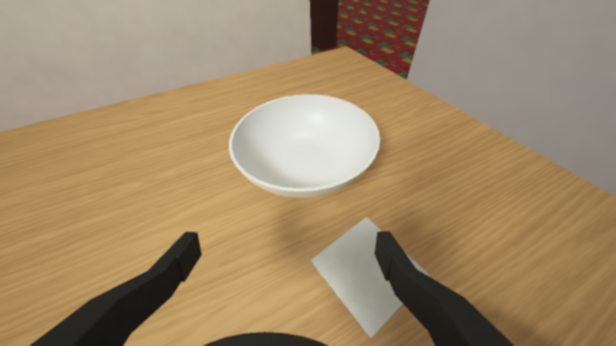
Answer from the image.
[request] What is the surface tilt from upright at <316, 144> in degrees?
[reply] 86
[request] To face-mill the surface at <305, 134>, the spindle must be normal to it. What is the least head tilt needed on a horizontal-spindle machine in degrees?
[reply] 59
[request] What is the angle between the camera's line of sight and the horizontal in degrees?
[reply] 48
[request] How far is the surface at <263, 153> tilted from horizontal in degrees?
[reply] 37
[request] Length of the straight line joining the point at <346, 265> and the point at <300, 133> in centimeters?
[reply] 18.1
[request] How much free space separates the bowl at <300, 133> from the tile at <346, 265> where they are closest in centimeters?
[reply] 3.7
